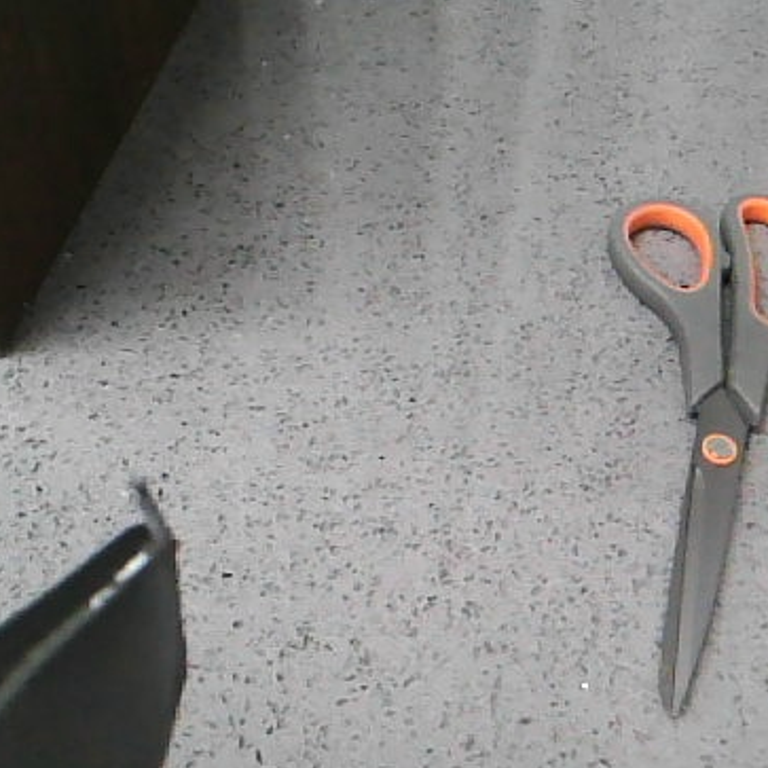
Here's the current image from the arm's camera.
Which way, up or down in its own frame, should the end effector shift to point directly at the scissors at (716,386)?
Down
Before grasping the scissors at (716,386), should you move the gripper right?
Yes
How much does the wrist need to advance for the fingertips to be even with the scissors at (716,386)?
199 millimeters
